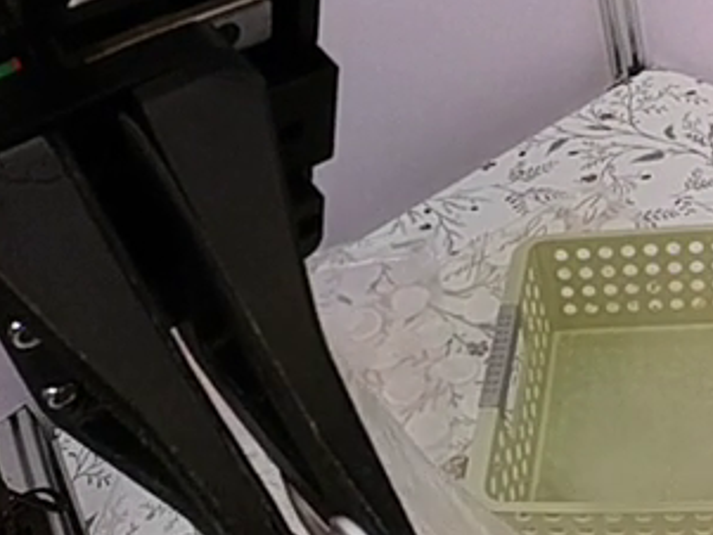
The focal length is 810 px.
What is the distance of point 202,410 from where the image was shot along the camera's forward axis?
102 mm

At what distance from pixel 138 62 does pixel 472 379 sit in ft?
1.51

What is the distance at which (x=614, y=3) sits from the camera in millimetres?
823

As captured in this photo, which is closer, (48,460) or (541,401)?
(541,401)

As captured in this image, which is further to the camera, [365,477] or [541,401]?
[541,401]

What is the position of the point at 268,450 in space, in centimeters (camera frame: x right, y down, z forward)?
(-1.3, 2.7, 11.7)

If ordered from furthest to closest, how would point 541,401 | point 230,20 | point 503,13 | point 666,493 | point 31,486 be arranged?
point 503,13 → point 31,486 → point 541,401 → point 666,493 → point 230,20

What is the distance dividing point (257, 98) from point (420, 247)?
0.57 metres

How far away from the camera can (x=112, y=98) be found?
0.377ft

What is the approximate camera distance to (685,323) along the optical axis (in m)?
0.52

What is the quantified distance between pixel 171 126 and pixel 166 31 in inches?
0.79

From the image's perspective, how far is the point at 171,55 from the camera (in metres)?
0.12

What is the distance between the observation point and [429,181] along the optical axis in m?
0.81

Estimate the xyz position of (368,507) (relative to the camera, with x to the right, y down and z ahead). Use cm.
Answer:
(0.1, 3.2, 10.6)

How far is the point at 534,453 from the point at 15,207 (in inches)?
16.45

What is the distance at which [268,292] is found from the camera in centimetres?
11.1

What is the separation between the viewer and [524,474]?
17.90 inches

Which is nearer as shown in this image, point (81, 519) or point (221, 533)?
point (221, 533)

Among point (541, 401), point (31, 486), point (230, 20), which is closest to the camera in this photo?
point (230, 20)

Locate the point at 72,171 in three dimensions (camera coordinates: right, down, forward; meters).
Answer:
(-0.039, -0.013, 0.107)

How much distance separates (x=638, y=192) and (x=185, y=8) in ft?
1.93

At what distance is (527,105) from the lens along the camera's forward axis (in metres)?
0.84
